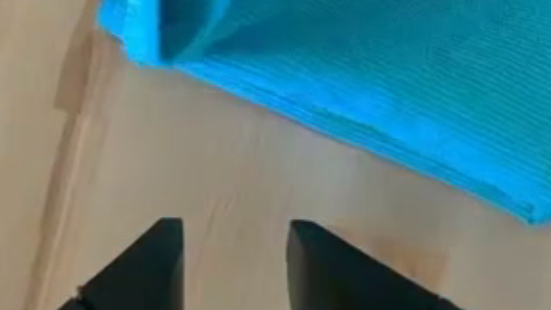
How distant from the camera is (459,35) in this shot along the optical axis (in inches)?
8.53

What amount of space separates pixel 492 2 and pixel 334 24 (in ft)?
0.181

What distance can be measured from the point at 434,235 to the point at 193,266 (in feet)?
0.286

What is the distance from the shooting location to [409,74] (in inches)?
8.30

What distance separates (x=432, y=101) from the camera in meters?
0.210

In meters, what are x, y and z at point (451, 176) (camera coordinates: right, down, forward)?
(0.060, 0.007, 0.228)

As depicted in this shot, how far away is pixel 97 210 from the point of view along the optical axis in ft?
0.741

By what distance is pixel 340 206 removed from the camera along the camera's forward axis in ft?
0.765

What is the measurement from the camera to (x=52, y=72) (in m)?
0.228

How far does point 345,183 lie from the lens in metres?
0.234

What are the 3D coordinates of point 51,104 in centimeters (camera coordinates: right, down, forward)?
(-8.5, -1.9, 22.7)

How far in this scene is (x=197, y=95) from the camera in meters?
0.232

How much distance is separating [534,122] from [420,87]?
0.122ft

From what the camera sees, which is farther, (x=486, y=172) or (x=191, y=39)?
(x=486, y=172)

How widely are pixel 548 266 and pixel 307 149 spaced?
94 mm

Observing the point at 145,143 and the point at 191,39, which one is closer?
the point at 191,39

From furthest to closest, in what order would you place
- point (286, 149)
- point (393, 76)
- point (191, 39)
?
point (286, 149), point (393, 76), point (191, 39)

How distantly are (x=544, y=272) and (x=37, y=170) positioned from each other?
0.187m

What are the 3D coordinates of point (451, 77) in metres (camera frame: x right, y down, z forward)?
(0.056, -0.025, 0.213)

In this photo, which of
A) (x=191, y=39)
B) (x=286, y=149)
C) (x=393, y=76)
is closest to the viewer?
(x=191, y=39)

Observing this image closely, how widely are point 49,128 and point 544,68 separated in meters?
0.173

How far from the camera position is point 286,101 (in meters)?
0.221

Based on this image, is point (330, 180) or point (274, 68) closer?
point (274, 68)
